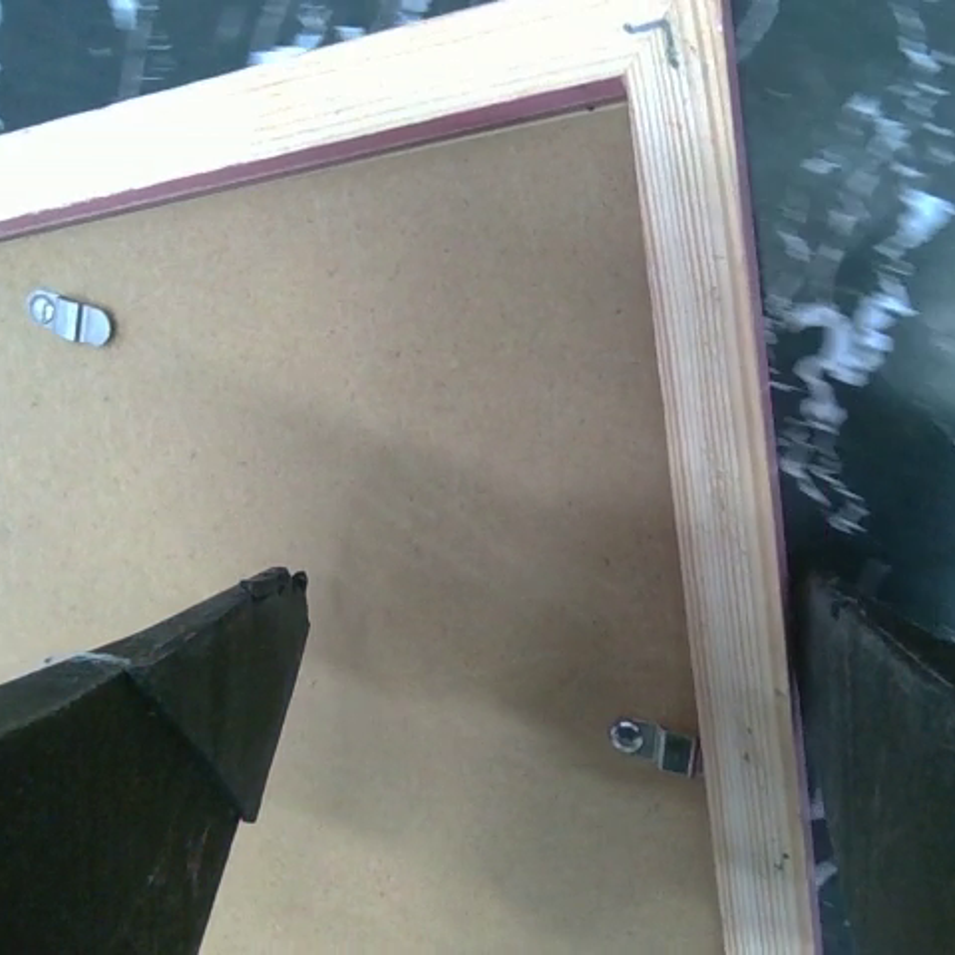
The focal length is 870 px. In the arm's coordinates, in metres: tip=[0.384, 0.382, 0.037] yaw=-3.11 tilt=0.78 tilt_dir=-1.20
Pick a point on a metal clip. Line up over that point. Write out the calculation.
Metal clip: at (66, 317)
Spot straight below the gripper: (560, 574)
Error right in the picture ≈ -0.108 m
Error up in the picture ≈ 0.048 m
Picture right, in the arm's axes = (cos(yaw), sin(yaw)) = (cos(-3.11), sin(-3.11)) = (-1.000, -0.032)
Picture up, in the arm's axes = (-sin(yaw), cos(yaw)) = (0.032, -1.000)
Move = error right × picture right + error up × picture up = -0.108 × (-1.000, -0.032) + 0.048 × (0.032, -1.000) = (0.110, -0.045) m
Target = tip + move = (0.384, 0.382) + (0.110, -0.045) = (0.494, 0.337) m
Length of the move = √(0.110² + (-0.045)²) = 0.119 m
Lined up to begin with (within 0.02 m)? 0.119 ≥ 0.02, so no
